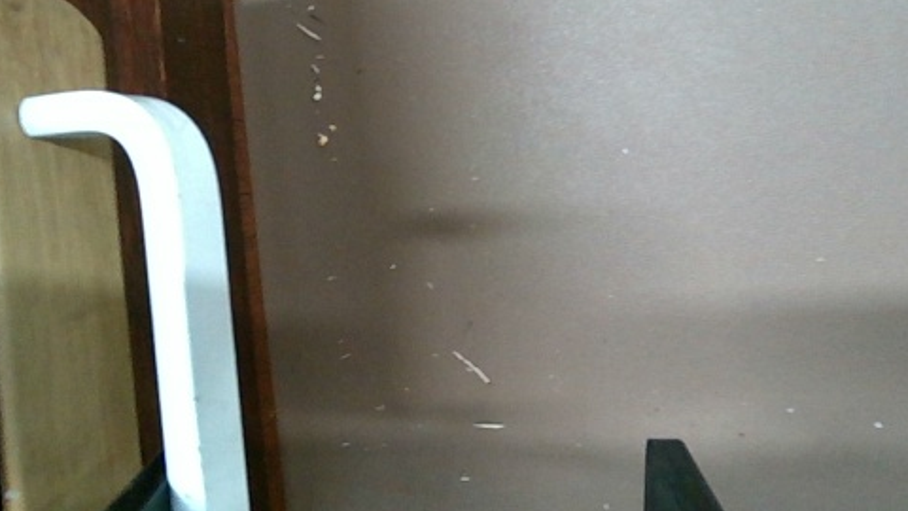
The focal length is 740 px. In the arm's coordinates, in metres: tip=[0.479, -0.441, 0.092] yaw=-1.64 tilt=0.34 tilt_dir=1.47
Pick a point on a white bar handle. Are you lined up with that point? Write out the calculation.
White bar handle: pixel (163, 144)
Where the gripper would land: (545, 340)
Offset right in the picture ≈ -0.028 m
Offset up in the picture ≈ 0.072 m
Picture right, in the arm's axes = (cos(yaw), sin(yaw)) = (cos(-1.64), sin(-1.64)) = (-0.069, -0.998)
Picture up, in the arm's axes = (-sin(yaw), cos(yaw)) = (0.998, -0.069)
Move = offset right * picture right + offset up * picture up = -0.028 * (-0.069, -0.998) + 0.072 * (0.998, -0.069) = (0.074, 0.023) m
New position = tip + move = (0.479, -0.441) + (0.074, 0.023) = (0.553, -0.418) m
Distance to move = sqrt(0.074^2 + 0.023^2) = 0.077 m
Lined up (within 0.02 m)? 0.077 >= 0.02, so no
